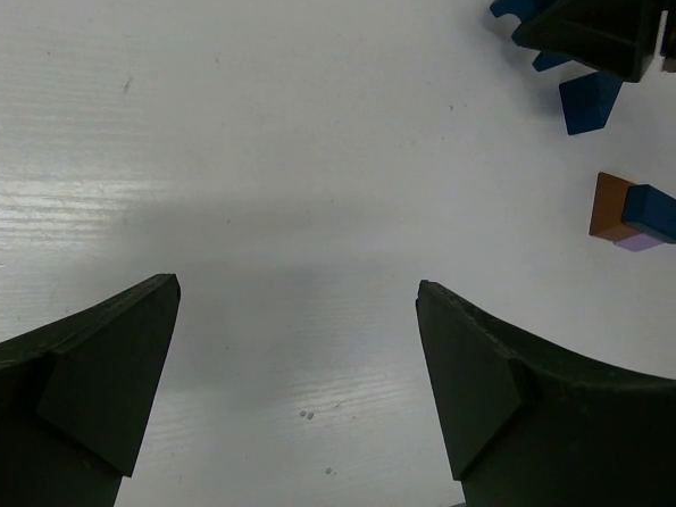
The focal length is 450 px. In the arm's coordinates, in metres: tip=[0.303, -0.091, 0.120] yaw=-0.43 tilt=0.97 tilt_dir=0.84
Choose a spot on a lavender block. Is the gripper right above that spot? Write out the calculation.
Lavender block: at (639, 242)
Going straight down, the gripper lands at: (227, 272)
Error right in the picture ≈ 0.333 m
Error up in the picture ≈ 0.020 m
Picture right, in the arm's axes = (cos(yaw), sin(yaw)) = (cos(-0.43), sin(-0.43)) = (0.909, -0.417)
Picture up, in the arm's axes = (-sin(yaw), cos(yaw)) = (0.417, 0.909)
Move = error right · picture right + error up · picture up = 0.333 · (0.909, -0.417) + 0.020 · (0.417, 0.909) = (0.311, -0.121) m
Goal = tip + move = (0.303, -0.091) + (0.311, -0.121) = (0.614, -0.212) m
Length of the move = √(0.311² + (-0.121)²) = 0.334 m
Lined up (within 0.02 m)? 0.334 ≥ 0.02, so no
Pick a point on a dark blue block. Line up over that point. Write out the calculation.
Dark blue block: at (545, 60)
Going straight down, the gripper lands at: (227, 272)
Error right in the picture ≈ 0.208 m
Error up in the picture ≈ 0.142 m
Picture right, in the arm's axes = (cos(yaw), sin(yaw)) = (cos(-0.43), sin(-0.43)) = (0.909, -0.417)
Picture up, in the arm's axes = (-sin(yaw), cos(yaw)) = (0.417, 0.909)
Move = error right · picture right + error up · picture up = 0.208 · (0.909, -0.417) + 0.142 · (0.417, 0.909) = (0.248, 0.042) m
Goal = tip + move = (0.303, -0.091) + (0.248, 0.042) = (0.551, -0.049) m
Length of the move = √(0.248² + 0.042²) = 0.252 m
Lined up to begin with (within 0.02 m)? 0.252 ≥ 0.02, so no
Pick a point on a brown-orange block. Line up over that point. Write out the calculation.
Brown-orange block: at (611, 189)
Going straight down, the gripper lands at: (227, 272)
Error right in the picture ≈ 0.299 m
Error up in the picture ≈ 0.061 m
Picture right, in the arm's axes = (cos(yaw), sin(yaw)) = (cos(-0.43), sin(-0.43)) = (0.909, -0.417)
Picture up, in the arm's axes = (-sin(yaw), cos(yaw)) = (0.417, 0.909)
Move = error right · picture right + error up · picture up = 0.299 · (0.909, -0.417) + 0.061 · (0.417, 0.909) = (0.297, -0.069) m
Goal = tip + move = (0.303, -0.091) + (0.297, -0.069) = (0.600, -0.160) m
Length of the move = √(0.297² + (-0.069)²) = 0.305 m
Lined up to begin with (within 0.02 m)? 0.305 ≥ 0.02, so no
